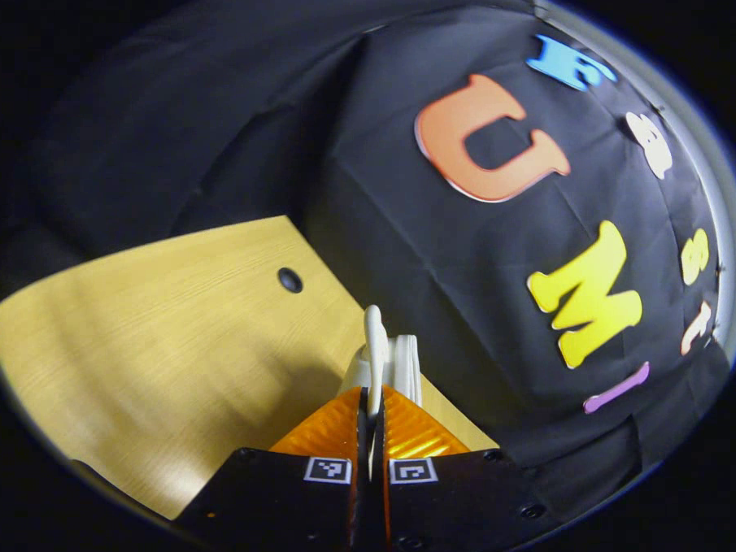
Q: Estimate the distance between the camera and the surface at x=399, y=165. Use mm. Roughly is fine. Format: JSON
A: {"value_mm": 420}
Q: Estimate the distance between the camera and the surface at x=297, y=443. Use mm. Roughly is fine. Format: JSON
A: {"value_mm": 76}
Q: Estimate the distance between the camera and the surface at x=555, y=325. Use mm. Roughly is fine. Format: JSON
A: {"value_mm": 466}
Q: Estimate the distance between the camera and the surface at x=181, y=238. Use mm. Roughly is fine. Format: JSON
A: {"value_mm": 275}
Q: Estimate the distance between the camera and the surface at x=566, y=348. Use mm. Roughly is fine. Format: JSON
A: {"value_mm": 474}
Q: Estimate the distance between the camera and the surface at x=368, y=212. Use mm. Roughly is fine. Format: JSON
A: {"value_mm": 466}
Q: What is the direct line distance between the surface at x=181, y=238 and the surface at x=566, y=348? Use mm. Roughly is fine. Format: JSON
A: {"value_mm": 804}
